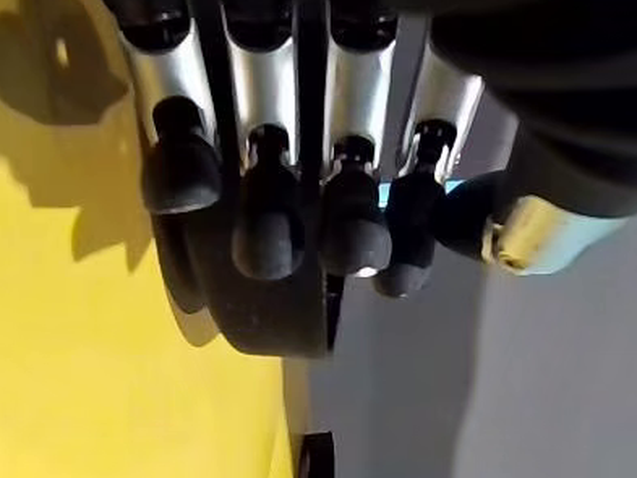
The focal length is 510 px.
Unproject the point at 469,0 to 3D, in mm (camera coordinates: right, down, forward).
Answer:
(16, -25, 59)

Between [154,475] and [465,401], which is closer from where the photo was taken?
[154,475]

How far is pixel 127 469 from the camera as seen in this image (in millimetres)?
135

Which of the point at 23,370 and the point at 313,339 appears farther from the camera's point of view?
the point at 313,339

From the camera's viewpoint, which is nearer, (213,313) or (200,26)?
(200,26)

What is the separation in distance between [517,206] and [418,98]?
0.04 m

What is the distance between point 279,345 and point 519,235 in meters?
0.09

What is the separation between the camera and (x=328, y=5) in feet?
0.33

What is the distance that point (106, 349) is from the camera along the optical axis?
0.13 meters

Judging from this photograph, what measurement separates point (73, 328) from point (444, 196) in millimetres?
91

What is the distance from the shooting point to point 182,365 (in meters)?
0.18

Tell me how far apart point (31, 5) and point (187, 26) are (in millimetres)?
35

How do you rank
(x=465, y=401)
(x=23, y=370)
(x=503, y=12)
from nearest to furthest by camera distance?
1. (x=503, y=12)
2. (x=23, y=370)
3. (x=465, y=401)

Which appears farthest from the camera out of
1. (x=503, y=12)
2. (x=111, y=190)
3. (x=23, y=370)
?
(x=111, y=190)

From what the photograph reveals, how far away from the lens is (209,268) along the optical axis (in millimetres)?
156

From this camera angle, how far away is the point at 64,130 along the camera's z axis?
0.11 metres

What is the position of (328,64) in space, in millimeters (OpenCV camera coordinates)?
(2, -34, 107)

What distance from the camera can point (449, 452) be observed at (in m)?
0.88

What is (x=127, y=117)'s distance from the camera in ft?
0.47

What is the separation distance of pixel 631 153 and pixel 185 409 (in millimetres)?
161

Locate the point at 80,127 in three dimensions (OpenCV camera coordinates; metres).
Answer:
(-0.055, -0.026, 0.120)

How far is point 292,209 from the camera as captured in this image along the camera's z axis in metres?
0.11
